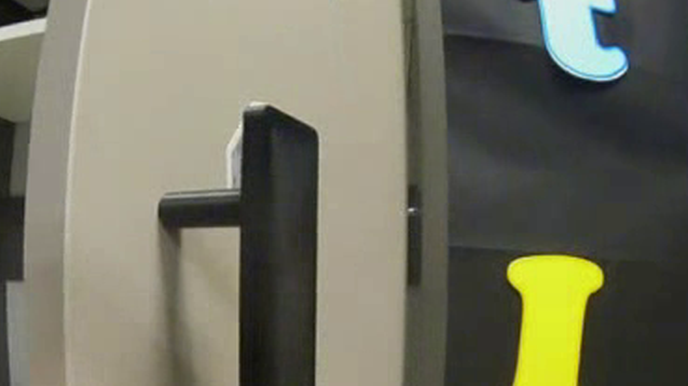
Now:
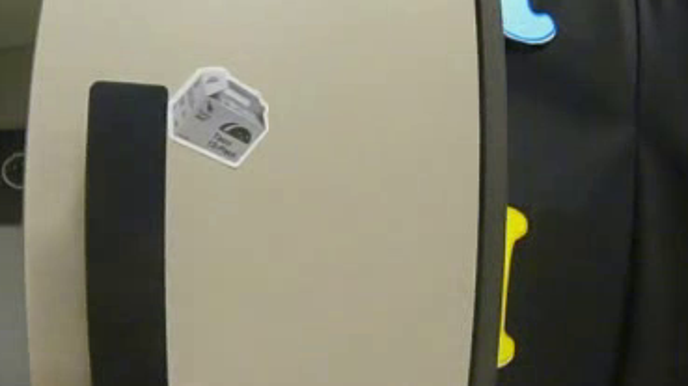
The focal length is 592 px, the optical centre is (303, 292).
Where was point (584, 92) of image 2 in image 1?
[666, 131]
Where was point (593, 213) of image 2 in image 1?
[678, 263]
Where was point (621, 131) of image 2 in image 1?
out of view
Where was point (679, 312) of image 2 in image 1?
out of view
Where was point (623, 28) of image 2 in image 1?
out of view
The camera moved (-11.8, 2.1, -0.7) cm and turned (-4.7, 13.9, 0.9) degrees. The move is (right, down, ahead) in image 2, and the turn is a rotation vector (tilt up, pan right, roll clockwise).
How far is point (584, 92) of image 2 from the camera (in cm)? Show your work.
In image 1: (666, 131)
Lens distortion: too large to triangulate
Depth ≈ 93.2 cm
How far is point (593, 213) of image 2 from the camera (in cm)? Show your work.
In image 1: (678, 263)
Lens distortion: too large to triangulate
Depth ≈ 96.8 cm
